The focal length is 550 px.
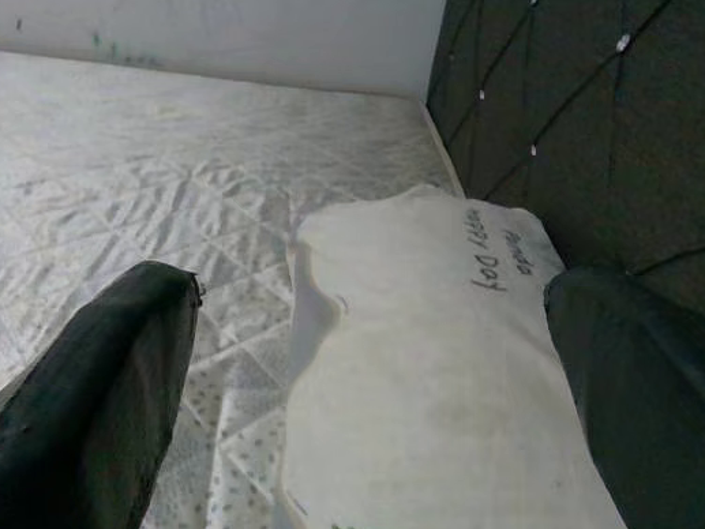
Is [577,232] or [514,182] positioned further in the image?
[514,182]

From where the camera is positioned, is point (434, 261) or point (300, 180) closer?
point (434, 261)

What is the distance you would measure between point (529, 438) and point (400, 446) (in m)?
0.09

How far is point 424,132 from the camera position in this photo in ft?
4.02

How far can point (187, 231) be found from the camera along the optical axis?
811mm

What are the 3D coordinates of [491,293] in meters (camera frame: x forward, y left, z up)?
(0.492, -0.121, -0.026)

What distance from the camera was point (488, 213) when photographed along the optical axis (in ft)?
2.08

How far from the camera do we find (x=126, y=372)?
0.230 ft

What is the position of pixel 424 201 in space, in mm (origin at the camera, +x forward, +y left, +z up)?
(655, -84, 75)

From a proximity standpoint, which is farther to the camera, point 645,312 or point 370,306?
point 370,306

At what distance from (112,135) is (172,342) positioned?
3.489 ft

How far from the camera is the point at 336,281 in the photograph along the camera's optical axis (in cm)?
55.1

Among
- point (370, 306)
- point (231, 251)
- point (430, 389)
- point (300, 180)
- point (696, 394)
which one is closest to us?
point (696, 394)

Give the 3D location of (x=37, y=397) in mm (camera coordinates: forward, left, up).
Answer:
(61, 35, -15)

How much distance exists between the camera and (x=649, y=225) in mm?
506

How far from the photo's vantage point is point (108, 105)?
3.734 feet

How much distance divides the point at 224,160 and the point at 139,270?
959mm

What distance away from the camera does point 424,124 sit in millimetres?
1261

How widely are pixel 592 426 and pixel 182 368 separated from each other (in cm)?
6.9

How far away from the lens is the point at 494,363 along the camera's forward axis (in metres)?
0.43

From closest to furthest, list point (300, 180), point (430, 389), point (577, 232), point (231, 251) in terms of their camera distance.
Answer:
point (430, 389) → point (577, 232) → point (231, 251) → point (300, 180)

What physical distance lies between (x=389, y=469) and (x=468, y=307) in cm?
16.0

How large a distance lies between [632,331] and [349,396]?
1.197 ft
